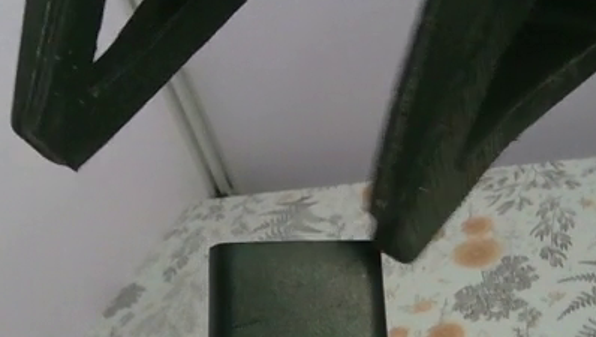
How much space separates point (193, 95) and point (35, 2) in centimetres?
74.3

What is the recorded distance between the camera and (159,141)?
32.23 inches

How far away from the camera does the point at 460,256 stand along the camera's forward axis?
57.9 centimetres

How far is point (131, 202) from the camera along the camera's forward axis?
2.486 feet

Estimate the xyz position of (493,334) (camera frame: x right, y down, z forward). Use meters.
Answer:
(0.148, 0.126, 0.483)

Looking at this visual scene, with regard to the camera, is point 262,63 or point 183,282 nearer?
point 183,282

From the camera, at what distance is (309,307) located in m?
0.093

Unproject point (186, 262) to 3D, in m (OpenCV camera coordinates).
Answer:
(-0.129, 0.109, 0.736)

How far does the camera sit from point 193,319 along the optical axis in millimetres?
630

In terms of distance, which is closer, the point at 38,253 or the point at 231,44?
the point at 38,253

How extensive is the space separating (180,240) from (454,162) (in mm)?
714

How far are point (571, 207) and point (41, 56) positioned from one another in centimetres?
56.2

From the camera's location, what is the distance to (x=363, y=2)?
2.350 ft

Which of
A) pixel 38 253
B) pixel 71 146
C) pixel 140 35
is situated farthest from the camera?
pixel 38 253

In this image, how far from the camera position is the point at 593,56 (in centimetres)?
12.0

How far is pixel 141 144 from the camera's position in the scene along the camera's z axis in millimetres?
787

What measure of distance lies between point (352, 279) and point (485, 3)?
0.137 ft

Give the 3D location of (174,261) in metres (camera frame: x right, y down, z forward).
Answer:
(-0.144, 0.108, 0.744)

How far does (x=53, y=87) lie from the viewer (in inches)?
4.58

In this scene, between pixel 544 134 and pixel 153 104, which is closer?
pixel 544 134

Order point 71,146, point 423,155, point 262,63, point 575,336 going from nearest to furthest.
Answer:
point 423,155
point 71,146
point 575,336
point 262,63

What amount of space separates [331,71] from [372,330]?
0.690m
